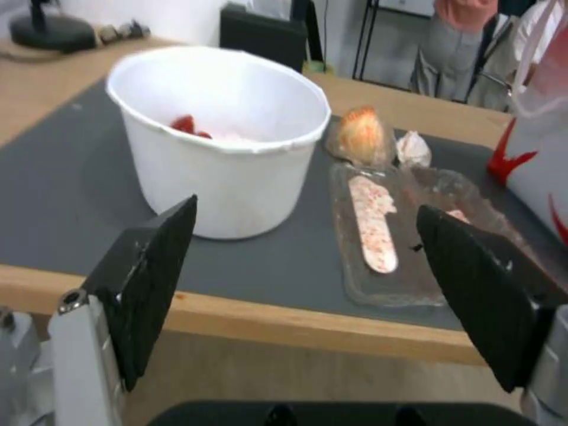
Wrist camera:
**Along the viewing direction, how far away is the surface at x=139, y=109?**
The depth is 31.3 centimetres.

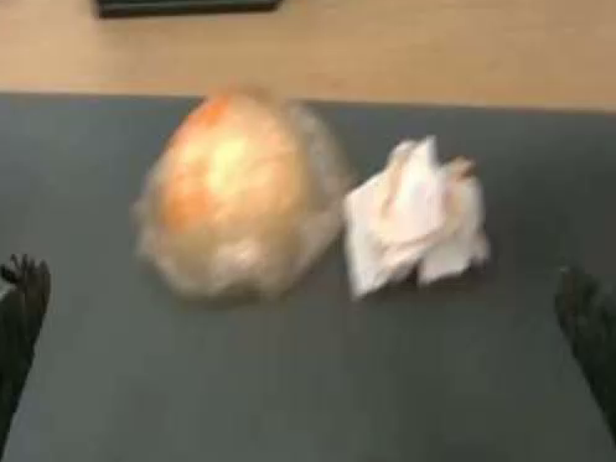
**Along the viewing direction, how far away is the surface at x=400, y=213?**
The depth is 27.4 centimetres.

